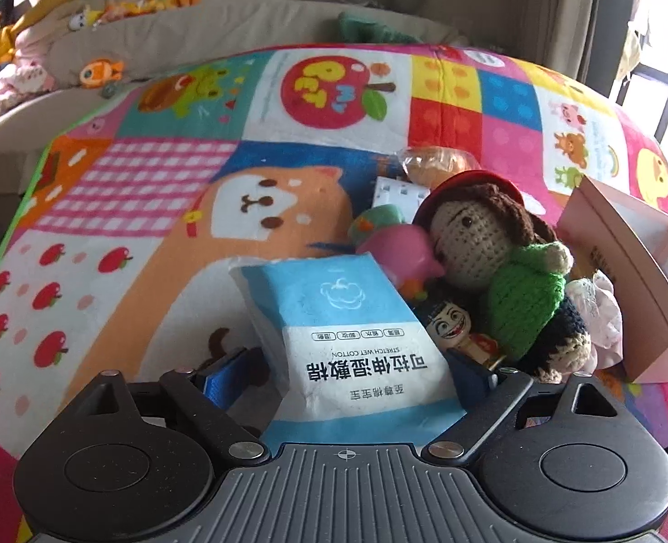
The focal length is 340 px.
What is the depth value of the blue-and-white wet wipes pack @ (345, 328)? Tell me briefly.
The depth of the blue-and-white wet wipes pack @ (345, 328) is 0.126 m.

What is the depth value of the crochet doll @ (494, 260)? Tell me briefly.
The depth of the crochet doll @ (494, 260) is 0.162 m.

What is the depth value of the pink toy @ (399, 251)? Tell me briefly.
The depth of the pink toy @ (399, 251) is 0.182 m.

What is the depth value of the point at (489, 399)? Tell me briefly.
The depth of the point at (489, 399) is 0.078 m.

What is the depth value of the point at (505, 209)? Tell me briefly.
The depth of the point at (505, 209) is 0.162 m.

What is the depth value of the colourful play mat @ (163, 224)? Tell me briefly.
The depth of the colourful play mat @ (163, 224) is 0.256 m.

